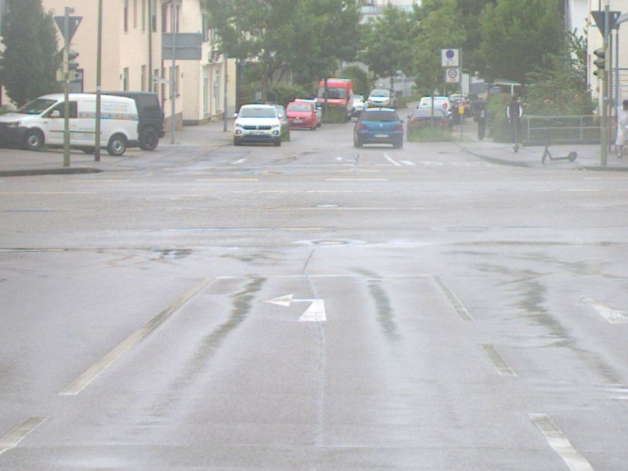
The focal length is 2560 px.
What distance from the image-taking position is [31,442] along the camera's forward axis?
13.5m

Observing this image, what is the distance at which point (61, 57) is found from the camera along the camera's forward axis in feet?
263

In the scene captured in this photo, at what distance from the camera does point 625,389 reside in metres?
17.1

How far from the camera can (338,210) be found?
49.4 m

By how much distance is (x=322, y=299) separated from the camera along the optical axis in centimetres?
2673

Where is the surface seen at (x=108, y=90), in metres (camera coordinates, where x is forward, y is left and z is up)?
(78.84, 6.28, 4.43)

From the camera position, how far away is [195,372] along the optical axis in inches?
702

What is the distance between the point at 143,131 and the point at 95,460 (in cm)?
6695

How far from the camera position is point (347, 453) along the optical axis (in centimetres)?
1329

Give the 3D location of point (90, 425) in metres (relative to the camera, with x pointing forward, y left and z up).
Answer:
(14.54, 1.26, -1.07)

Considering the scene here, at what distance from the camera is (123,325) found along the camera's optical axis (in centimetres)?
2316

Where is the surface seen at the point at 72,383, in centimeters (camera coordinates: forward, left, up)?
(1755, 164, -100)

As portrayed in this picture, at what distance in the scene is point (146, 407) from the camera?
1585 cm
